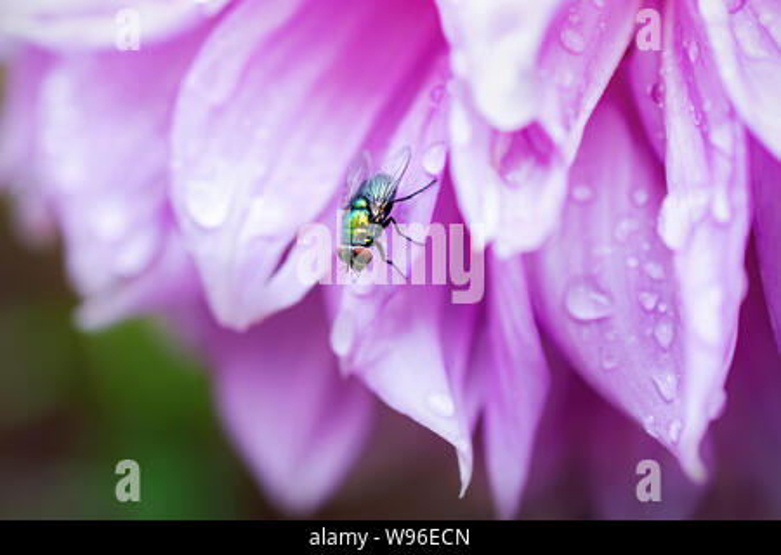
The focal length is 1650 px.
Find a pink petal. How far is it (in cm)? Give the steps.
Pixel: (641, 290)
Edges: (596, 113), (700, 477)
Span in pixels = √((700 − 596)² + (477 − 113)²) = 379 px
True span ≈ 2.7 cm
Depth = focal length × true span / span in pixels = 1650 × 2.7 / 379 = 11.8 cm
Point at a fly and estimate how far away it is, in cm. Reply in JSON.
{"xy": [372, 208], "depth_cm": 12.0}
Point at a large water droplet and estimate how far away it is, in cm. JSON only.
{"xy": [587, 300], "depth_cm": 12.0}
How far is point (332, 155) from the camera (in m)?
0.124
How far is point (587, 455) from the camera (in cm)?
14.8
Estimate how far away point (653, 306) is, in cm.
11.7
